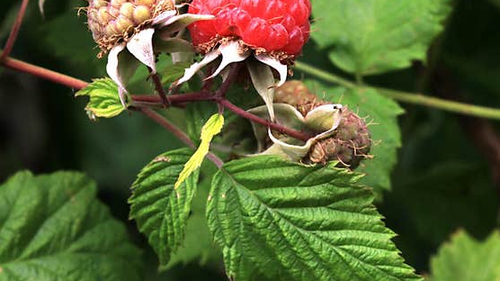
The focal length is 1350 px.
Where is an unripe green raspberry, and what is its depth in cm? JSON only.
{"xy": [337, 141], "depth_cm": 20.7}
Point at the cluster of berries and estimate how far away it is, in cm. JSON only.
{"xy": [219, 31], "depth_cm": 20.6}
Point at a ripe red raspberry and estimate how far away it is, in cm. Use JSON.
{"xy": [252, 5], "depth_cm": 20.6}
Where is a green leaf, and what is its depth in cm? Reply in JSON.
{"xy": [28, 255], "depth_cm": 24.4}
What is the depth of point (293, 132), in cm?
20.7
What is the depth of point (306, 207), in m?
0.21
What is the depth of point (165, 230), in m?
0.21
